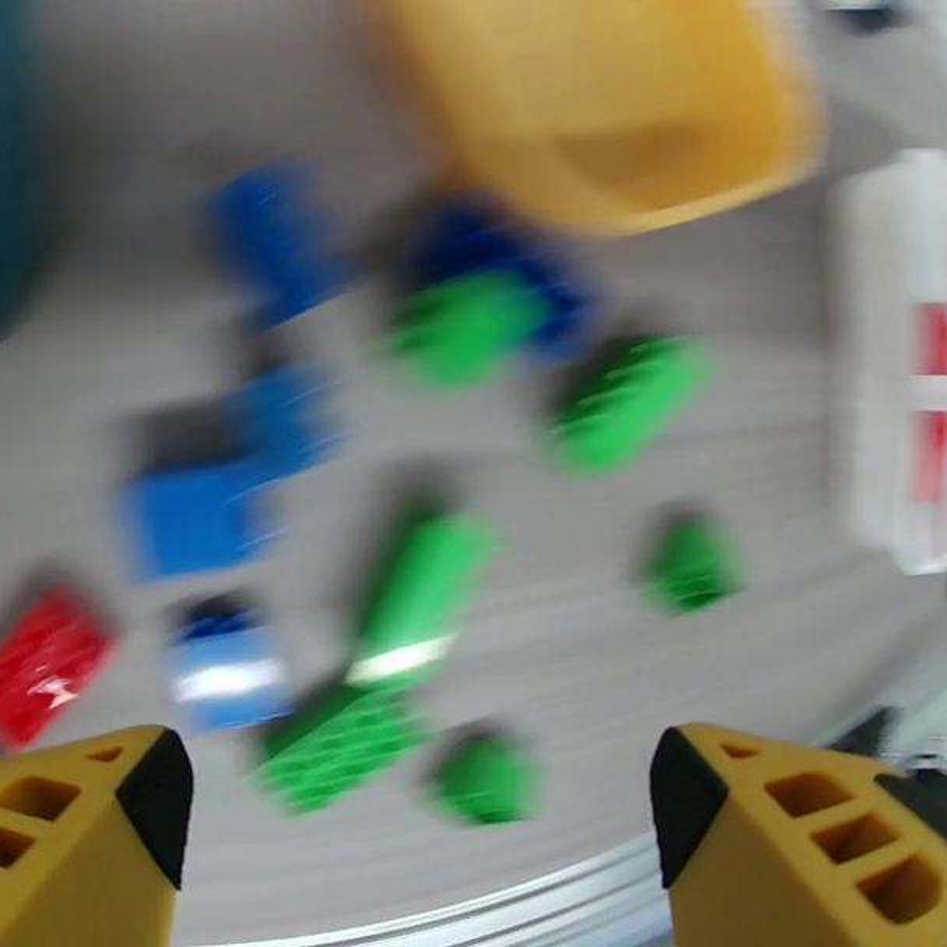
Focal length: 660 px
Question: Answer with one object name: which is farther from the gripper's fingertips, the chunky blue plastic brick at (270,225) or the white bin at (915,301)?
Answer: The white bin

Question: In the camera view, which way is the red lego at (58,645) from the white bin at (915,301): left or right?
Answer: Left

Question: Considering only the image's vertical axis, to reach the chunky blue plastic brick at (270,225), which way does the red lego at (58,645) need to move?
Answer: Up

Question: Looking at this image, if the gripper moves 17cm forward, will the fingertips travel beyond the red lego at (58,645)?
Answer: Yes

